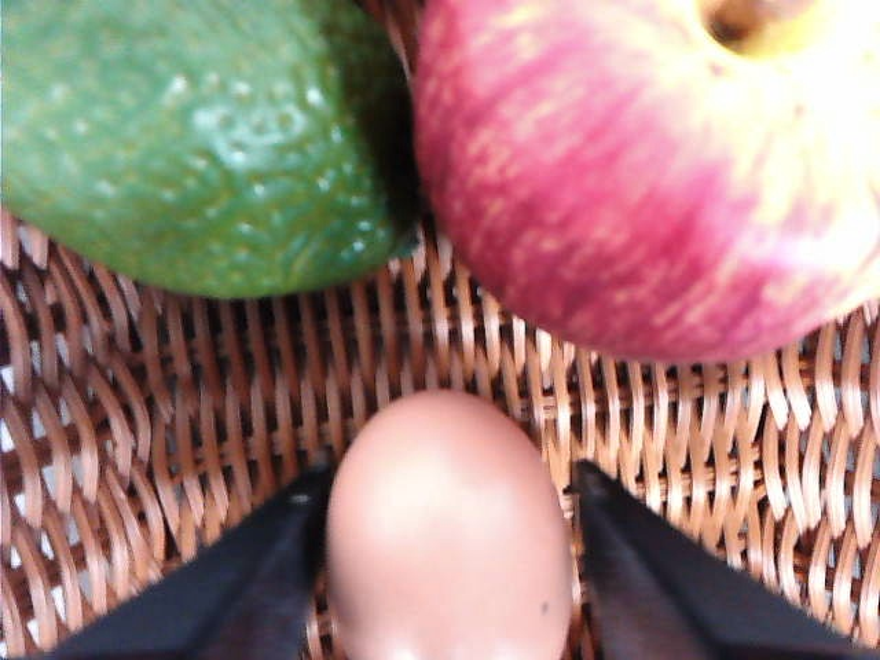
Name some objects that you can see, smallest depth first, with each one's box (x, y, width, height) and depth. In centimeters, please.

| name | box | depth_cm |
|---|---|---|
| red apple | [414, 0, 466, 362] | 5.5 |
| green avocado | [1, 0, 417, 297] | 7.3 |
| brown wicker basket | [0, 213, 880, 443] | 12.5 |

